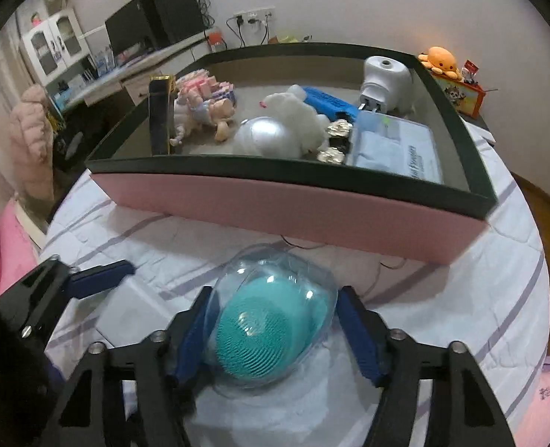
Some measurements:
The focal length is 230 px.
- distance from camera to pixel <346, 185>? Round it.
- 4 inches
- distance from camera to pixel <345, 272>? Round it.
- 5 inches
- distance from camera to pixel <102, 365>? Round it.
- 2 inches
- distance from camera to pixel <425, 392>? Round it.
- 3 inches
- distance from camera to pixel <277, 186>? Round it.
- 4 inches
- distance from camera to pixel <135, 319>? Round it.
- 5 inches
